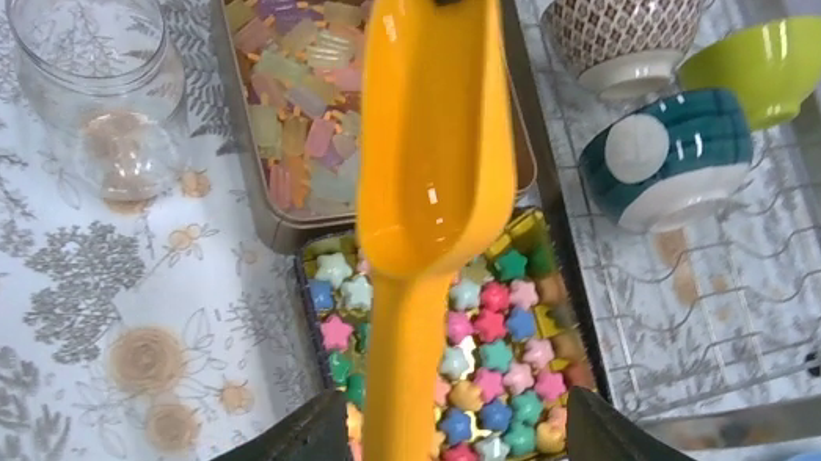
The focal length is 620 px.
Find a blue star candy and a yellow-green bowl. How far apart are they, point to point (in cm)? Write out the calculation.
Blue star candy: pixel (456, 425), depth: about 40.4 cm
Yellow-green bowl: pixel (773, 61), depth: about 44.2 cm
Difference in the image plane: about 34.4 cm
Depth difference = 44.2 - 40.4 = 3.8 cm
Total distance = sqrt(difference in the image plane^2 + depth difference^2) = sqrt(34.4^2 + 3.8^2) = 34.6 cm
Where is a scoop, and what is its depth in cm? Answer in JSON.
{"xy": [435, 192], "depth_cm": 21.7}
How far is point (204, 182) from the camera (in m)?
0.394
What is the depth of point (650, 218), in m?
0.411
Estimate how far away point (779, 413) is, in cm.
31.2
